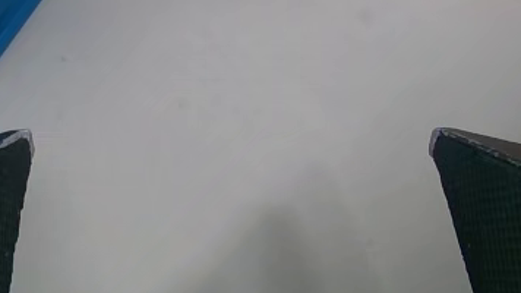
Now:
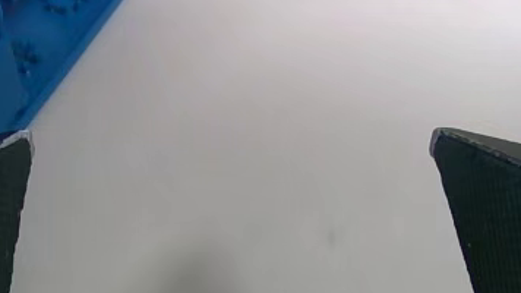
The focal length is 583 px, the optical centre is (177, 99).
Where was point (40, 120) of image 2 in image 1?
out of view
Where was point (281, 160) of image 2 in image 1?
out of view
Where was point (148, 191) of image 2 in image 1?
out of view
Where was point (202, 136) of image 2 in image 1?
out of view
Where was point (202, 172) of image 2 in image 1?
out of view
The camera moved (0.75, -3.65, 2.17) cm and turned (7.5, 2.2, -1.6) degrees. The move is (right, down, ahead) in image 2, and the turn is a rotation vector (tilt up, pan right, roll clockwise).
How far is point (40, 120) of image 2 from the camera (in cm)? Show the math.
In image 1: out of view, so can't triangulate
Depth by eye ≈ 17.8 cm
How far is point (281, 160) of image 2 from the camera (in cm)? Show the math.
In image 1: out of view, so can't triangulate
Depth by eye ≈ 16.9 cm
